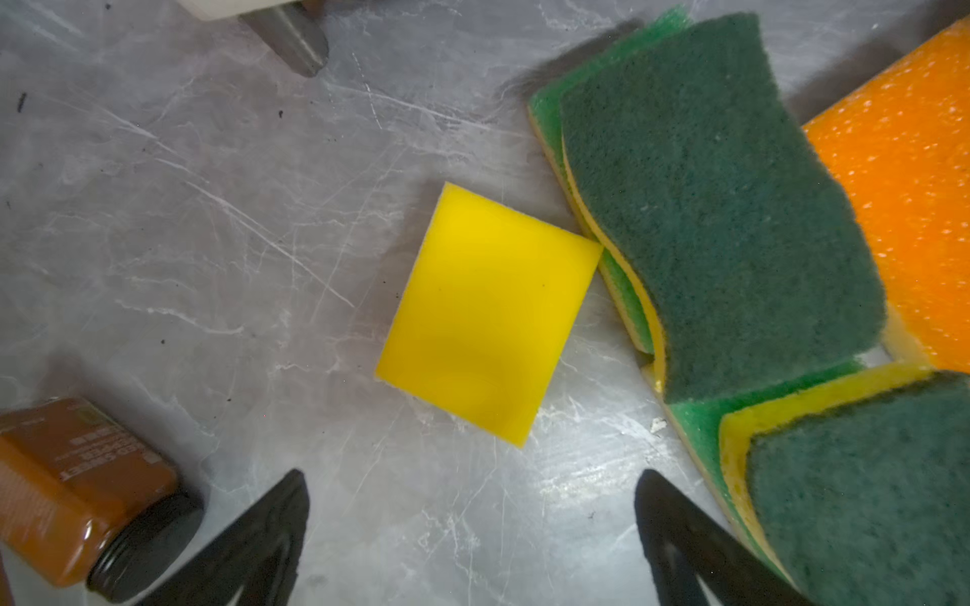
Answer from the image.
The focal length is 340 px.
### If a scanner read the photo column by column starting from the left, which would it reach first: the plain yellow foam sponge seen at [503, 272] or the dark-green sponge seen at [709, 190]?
the plain yellow foam sponge

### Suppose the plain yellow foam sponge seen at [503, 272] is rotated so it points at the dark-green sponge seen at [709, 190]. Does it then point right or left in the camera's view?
right

